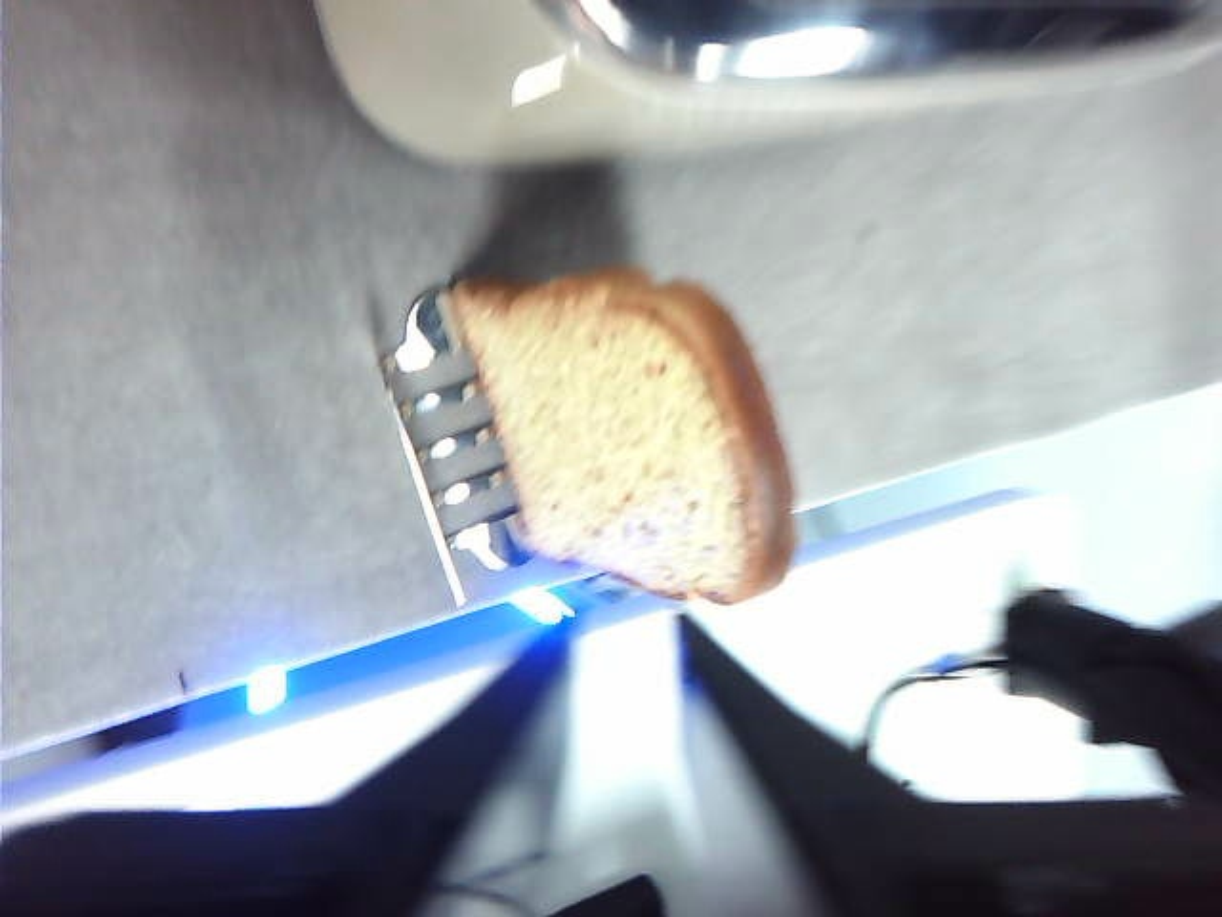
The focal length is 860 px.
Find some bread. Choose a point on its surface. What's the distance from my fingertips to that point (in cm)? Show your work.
Where the fingertips would meet: at (632, 668), depth ≈ 12.3 cm
Bread: at (621, 383), depth ≈ 26.3 cm
Ahead = object depth − fingertip depth = 26.3 − 12.3 = 14.0 cm
Right of the fingertips ≈ -0.2 cm
Down from the fingertips ≈ -5.3 cm
Total distance = √(ahead² + right² + down²) = √(14.0² + (-0.2)² + (-5.3)²) = 15.0 cm
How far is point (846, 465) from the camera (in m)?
0.435
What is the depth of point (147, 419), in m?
0.292
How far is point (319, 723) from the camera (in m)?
0.095
